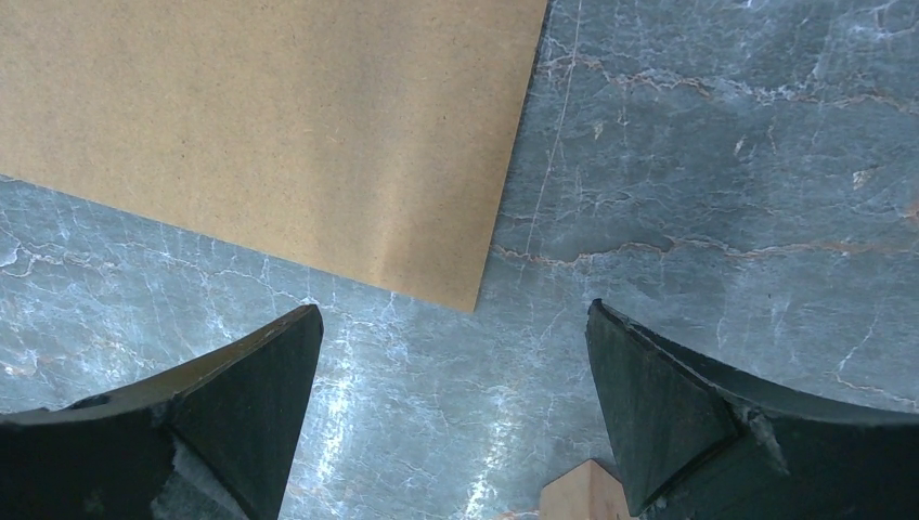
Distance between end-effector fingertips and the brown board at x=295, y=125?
3.4 inches
